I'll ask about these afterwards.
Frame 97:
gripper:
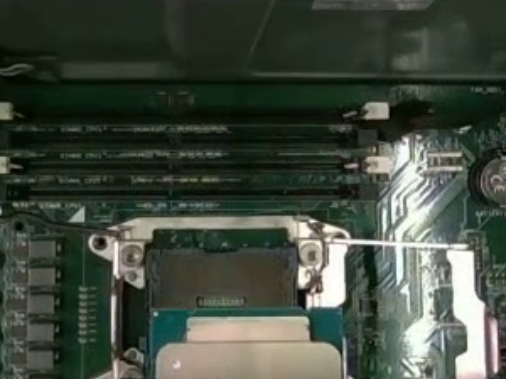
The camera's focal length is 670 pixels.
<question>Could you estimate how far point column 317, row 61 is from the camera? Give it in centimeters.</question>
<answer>Approximately 24.0 centimetres.</answer>
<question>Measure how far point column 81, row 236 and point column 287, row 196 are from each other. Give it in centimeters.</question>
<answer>Estimated: 8.3 centimetres.</answer>
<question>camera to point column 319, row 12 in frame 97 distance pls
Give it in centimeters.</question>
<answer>About 17.5 centimetres.</answer>
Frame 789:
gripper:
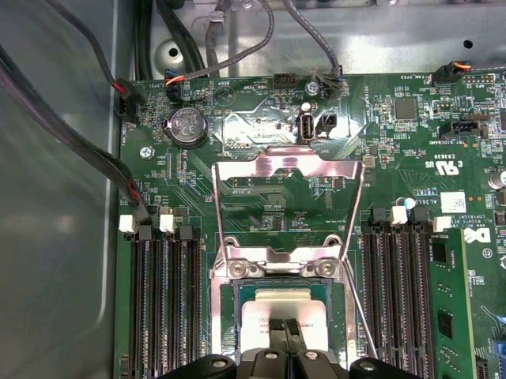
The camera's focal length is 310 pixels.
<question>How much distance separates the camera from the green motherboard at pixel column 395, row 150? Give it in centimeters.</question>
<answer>Depth: 17.4 centimetres.</answer>
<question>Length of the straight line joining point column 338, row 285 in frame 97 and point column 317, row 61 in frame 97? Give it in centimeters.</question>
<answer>8.7 centimetres</answer>
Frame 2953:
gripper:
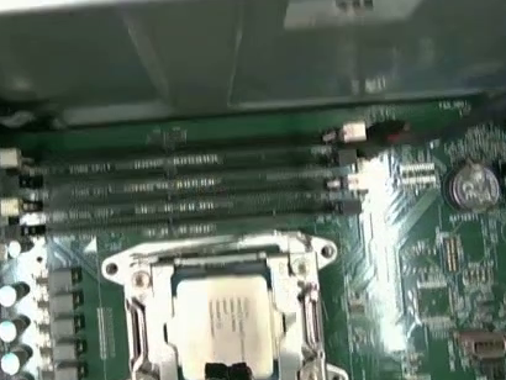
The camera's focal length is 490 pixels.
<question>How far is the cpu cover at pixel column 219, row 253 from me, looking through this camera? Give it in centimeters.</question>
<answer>About 21.0 centimetres from the camera.</answer>
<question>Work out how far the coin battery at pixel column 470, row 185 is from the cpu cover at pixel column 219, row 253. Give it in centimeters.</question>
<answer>11.2 centimetres</answer>
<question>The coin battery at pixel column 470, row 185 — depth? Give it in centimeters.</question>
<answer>Its depth is about 22.0 centimetres.</answer>
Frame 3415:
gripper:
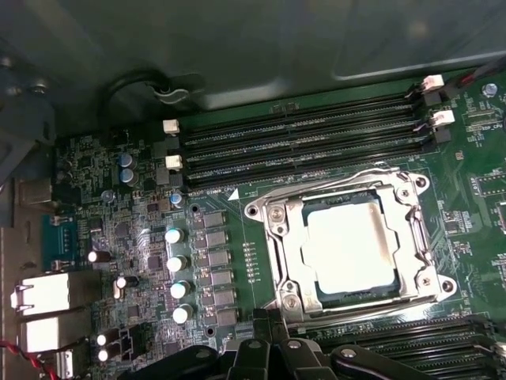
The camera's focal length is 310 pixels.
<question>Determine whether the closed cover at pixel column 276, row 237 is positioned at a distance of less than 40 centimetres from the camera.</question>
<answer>Yes.</answer>
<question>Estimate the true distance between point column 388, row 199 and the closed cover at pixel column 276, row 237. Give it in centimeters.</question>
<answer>It's about 6.2 centimetres.</answer>
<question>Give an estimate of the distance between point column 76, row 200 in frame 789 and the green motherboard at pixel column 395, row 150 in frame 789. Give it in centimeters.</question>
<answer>Roughly 16.5 centimetres in a straight line.</answer>
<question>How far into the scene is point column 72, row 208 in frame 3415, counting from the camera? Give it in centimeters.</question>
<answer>Close to 17.9 centimetres.</answer>
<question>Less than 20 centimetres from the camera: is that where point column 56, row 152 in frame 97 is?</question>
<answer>No.</answer>
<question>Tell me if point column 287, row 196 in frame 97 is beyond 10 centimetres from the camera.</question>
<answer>Yes.</answer>
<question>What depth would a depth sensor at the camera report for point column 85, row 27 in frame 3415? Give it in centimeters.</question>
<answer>Somewhere near 11.5 centimetres.</answer>
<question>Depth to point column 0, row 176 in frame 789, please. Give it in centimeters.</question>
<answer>Roughly 10.0 centimetres.</answer>
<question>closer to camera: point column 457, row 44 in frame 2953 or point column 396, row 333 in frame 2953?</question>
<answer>Point column 457, row 44 in frame 2953, I think.</answer>
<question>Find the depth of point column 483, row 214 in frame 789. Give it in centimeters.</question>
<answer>16.8 centimetres.</answer>
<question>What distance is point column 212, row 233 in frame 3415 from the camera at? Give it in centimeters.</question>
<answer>Its depth is about 16.8 centimetres.</answer>
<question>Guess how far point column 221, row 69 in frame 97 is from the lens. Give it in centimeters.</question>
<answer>25.0 centimetres, roughly.</answer>
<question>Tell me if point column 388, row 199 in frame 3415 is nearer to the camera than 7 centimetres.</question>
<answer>No.</answer>
